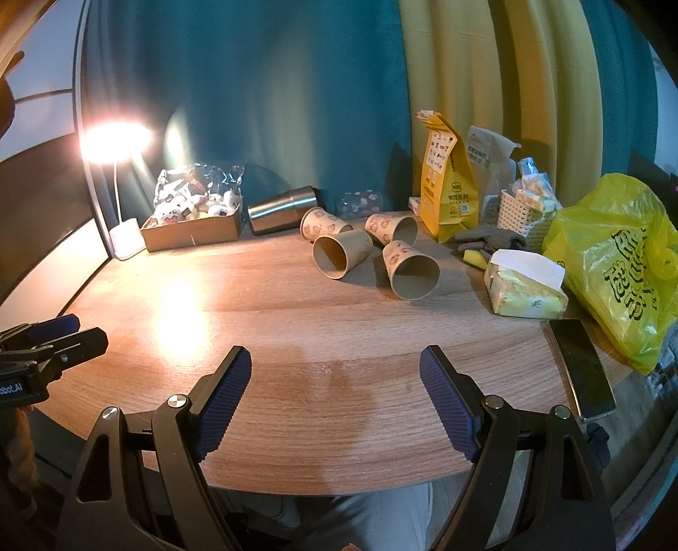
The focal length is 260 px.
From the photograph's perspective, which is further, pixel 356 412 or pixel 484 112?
pixel 484 112

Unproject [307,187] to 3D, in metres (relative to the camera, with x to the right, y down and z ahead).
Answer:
(-0.067, -0.207, 0.572)

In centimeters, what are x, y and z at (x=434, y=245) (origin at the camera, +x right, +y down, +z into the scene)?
(19.5, -6.5, 49.5)

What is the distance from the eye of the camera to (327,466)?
0.184 meters

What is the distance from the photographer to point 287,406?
0.237 metres

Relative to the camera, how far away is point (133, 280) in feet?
1.418

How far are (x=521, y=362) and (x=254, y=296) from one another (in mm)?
386

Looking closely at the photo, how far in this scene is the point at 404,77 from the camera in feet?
1.575

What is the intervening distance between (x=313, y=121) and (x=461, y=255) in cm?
43.7

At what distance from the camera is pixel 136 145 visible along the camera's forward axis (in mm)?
441

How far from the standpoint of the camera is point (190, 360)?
0.924 ft

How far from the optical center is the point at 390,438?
0.668 feet

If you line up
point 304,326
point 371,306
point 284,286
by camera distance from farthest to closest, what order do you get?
1. point 284,286
2. point 371,306
3. point 304,326

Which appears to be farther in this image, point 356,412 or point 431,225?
point 431,225

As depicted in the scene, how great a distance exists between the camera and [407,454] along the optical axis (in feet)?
0.616

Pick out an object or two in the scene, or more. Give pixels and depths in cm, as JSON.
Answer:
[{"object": "wooden table", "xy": [297, 322], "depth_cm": 33.9}, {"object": "tissue pack", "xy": [526, 288], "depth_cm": 28.9}, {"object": "steel tumbler", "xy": [282, 210], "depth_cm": 54.9}]

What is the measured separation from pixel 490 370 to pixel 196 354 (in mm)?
357

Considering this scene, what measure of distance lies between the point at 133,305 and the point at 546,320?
0.683 meters
